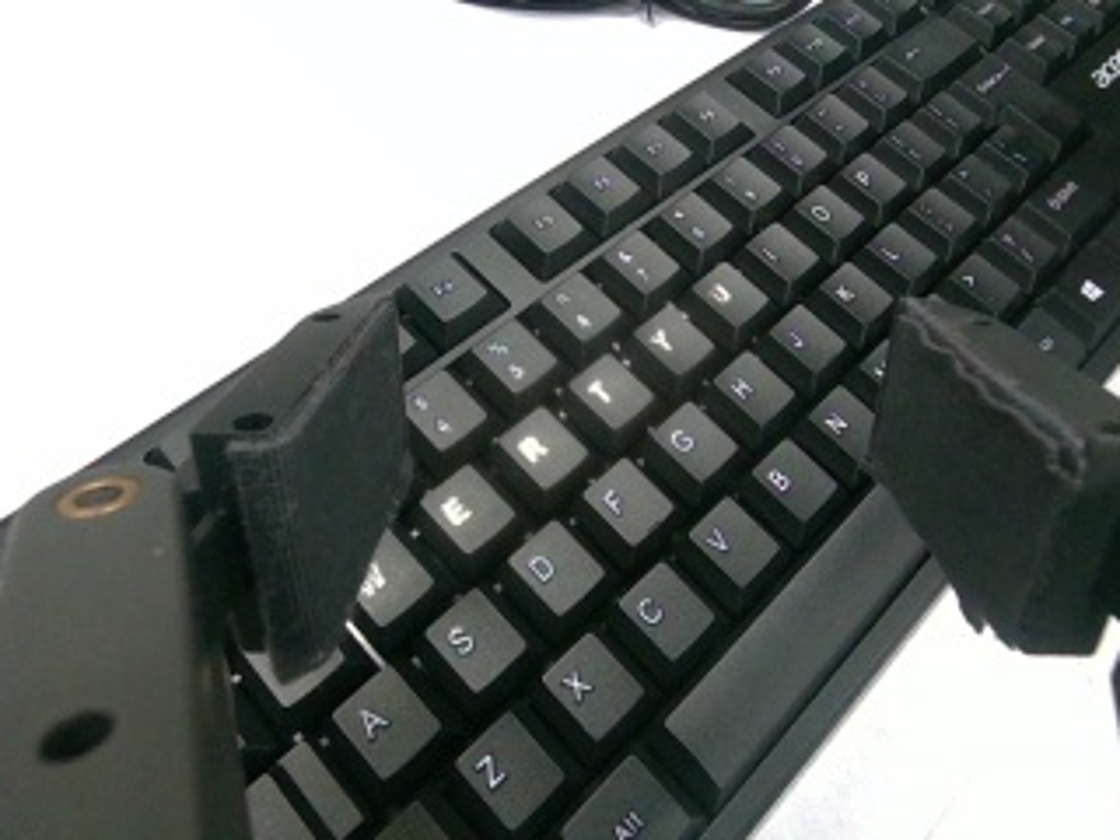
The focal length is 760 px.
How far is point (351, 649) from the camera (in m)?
0.128
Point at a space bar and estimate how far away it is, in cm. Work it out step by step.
Pixel: (729, 719)
Edges: (758, 617), (824, 675)
Size in pixels = sqrt((824 - 758)^2 + (675 - 617)^2) = 88 px
Real size ≈ 1.5 cm
Depth = focal length * real size / size in pixels = 760 * 1.5 / 88 = 13.0 cm
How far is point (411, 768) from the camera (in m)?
0.121
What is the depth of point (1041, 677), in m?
0.157
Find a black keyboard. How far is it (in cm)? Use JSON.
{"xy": [656, 582], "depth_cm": 13.8}
